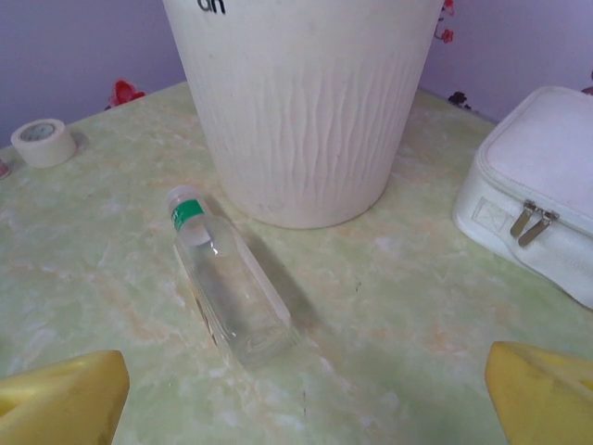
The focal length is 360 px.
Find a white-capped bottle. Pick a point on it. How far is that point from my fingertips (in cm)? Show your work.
Where the fingertips would meet: at (305, 364), depth: about 9.3 cm
White-capped bottle: at (246, 314), depth: about 33.8 cm
Ahead = object depth - fingertip depth = 33.8 - 9.3 = 24.5 cm
Right of the fingertips: about -5.1 cm
Down from the fingertips: about 4.9 cm
Straight-line distance = sqrt(ahead^2 + right^2 + down^2) = sqrt(24.5^2 + (-5.1)^2 + 4.9^2) = 25.5 cm
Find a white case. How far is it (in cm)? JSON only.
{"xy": [536, 157], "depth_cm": 34.8}
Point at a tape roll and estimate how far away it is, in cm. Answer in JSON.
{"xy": [44, 143], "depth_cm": 46.7}
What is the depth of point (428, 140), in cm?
52.0
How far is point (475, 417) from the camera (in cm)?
27.9
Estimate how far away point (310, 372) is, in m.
0.304
